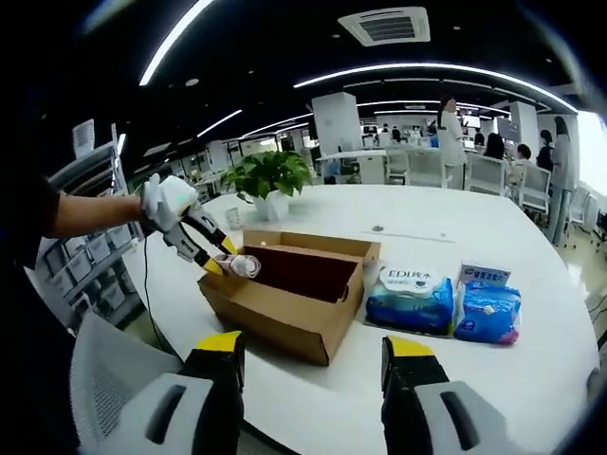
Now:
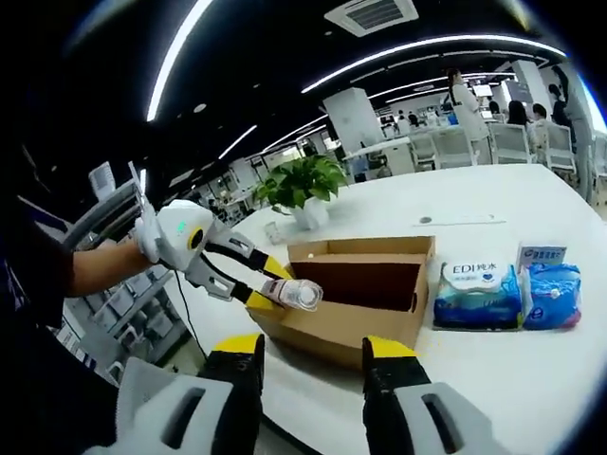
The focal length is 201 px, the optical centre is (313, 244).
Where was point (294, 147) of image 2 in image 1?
[272, 139]
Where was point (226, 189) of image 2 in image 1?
[197, 168]
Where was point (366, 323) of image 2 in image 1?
[301, 309]
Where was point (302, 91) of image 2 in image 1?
[294, 86]
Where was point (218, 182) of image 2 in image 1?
[191, 160]
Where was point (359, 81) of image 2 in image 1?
[352, 88]
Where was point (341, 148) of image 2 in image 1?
[318, 148]
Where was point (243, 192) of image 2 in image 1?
[213, 175]
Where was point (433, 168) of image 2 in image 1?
[403, 183]
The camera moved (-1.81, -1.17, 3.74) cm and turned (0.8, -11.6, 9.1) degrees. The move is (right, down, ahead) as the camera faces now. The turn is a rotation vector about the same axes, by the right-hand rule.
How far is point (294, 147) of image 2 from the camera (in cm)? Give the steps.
Match in image 1: (272, 139)
Lens distortion: too large to triangulate
Depth by eye ≈ 569.6 cm
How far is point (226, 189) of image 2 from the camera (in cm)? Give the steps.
Match in image 1: (197, 168)
Lens distortion: too large to triangulate
Depth by eye ≈ 596.5 cm
